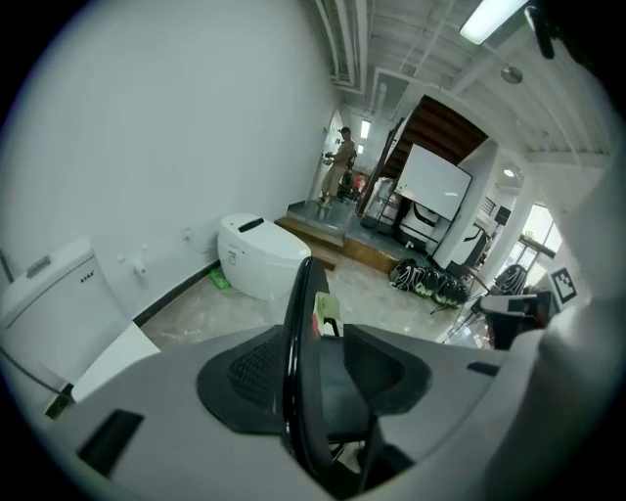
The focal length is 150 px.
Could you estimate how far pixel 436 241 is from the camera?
2311mm

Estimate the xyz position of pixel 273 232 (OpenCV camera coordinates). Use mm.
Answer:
(-308, -149, 1070)

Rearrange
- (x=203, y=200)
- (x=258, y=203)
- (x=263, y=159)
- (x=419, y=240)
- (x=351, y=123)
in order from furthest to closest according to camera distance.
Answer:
(x=351, y=123), (x=419, y=240), (x=258, y=203), (x=263, y=159), (x=203, y=200)

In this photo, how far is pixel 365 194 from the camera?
3635mm

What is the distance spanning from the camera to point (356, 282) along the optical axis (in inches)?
67.26

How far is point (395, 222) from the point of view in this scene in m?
2.809

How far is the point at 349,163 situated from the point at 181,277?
140.64 inches

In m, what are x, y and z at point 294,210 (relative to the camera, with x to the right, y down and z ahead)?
(-0.335, -0.699, 2.418)

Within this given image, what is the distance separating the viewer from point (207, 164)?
73.6 cm

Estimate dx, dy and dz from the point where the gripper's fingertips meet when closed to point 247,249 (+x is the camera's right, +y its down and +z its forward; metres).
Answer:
(-0.415, -0.074, 0.744)

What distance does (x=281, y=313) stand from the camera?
1.056 metres

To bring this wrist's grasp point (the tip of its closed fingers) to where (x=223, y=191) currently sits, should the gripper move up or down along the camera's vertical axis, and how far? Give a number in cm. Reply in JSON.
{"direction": "up", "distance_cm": 51.6}

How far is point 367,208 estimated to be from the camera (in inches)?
115.27

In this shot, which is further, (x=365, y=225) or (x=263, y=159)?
(x=365, y=225)

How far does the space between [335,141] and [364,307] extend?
3.589m

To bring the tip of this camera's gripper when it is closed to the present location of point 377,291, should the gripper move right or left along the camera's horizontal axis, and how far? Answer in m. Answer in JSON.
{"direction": "right", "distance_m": 0.744}

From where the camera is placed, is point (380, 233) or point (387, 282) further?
point (380, 233)

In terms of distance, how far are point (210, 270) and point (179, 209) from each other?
61.8 centimetres

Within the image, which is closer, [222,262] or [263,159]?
[222,262]

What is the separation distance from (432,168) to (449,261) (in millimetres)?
1583

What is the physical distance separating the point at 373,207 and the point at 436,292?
190.6 cm

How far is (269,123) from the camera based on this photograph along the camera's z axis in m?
1.050

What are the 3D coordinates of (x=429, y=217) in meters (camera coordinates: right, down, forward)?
(2.235, -0.675, 2.411)

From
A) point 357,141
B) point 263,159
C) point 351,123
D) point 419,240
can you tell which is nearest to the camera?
point 263,159

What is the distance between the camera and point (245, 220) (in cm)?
99.2

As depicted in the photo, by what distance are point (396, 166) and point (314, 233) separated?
103.97 inches

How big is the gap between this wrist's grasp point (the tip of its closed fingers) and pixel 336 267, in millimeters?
1779
